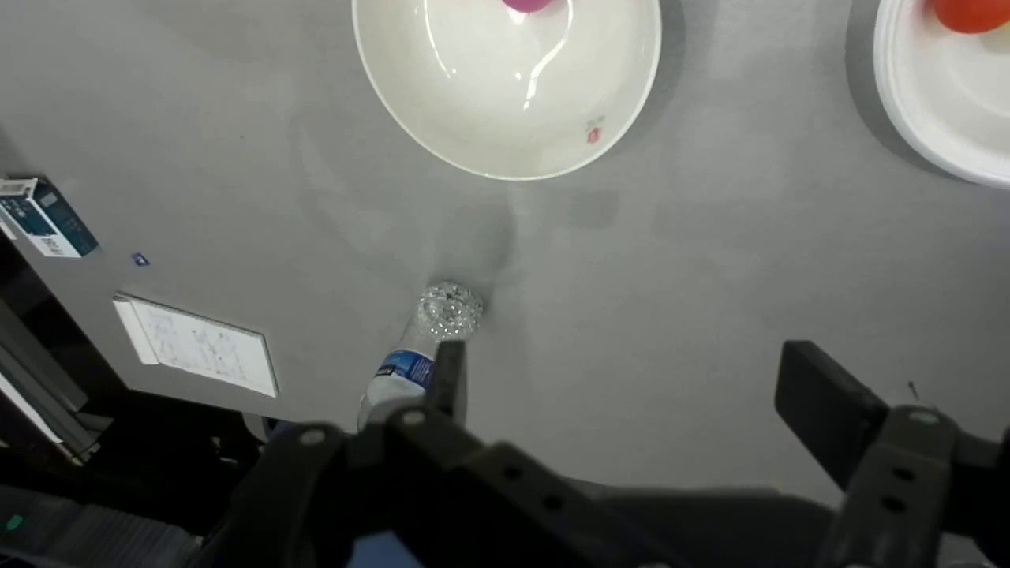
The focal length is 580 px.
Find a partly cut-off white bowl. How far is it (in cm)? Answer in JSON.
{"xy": [506, 103], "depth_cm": 39.3}
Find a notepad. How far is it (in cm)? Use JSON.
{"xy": [206, 346], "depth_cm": 77.7}
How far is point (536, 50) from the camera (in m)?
0.377
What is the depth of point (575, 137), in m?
0.368
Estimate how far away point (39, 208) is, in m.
0.641
